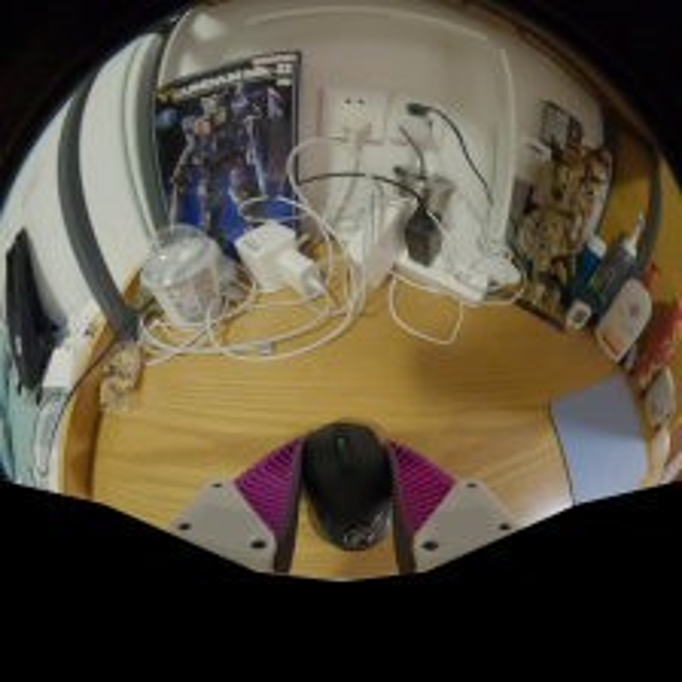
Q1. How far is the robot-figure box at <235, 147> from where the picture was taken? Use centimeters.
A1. approximately 24.7 cm

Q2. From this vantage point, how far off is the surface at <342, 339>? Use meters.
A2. approximately 0.297 m

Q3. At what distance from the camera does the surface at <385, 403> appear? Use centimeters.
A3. approximately 25.1 cm

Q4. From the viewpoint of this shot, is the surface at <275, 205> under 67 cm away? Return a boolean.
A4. true

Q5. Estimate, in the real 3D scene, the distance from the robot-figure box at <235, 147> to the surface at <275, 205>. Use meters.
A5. approximately 0.104 m

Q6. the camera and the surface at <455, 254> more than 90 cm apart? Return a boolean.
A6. false

